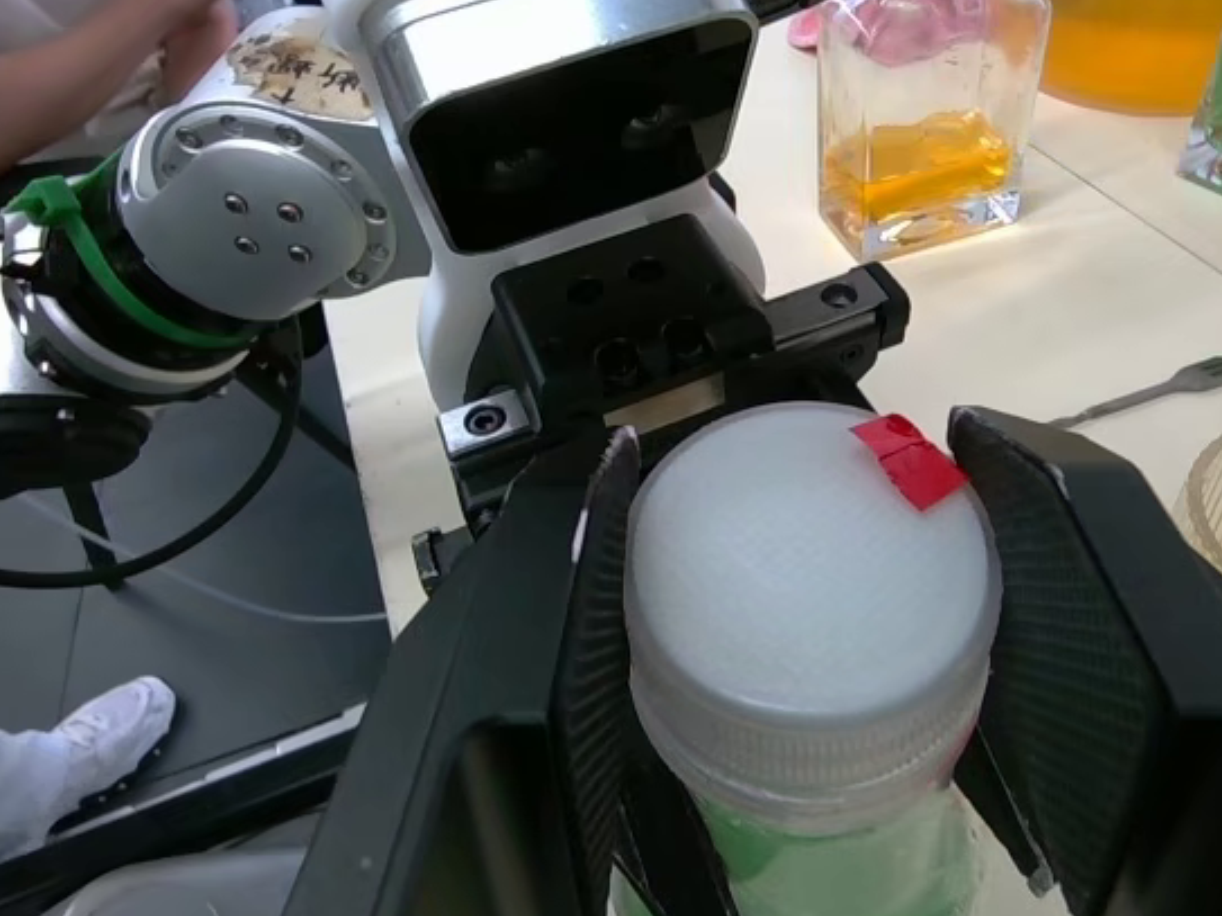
For the white cap, the width is 0.033 m.
The white cap is at a depth of 0.082 m.
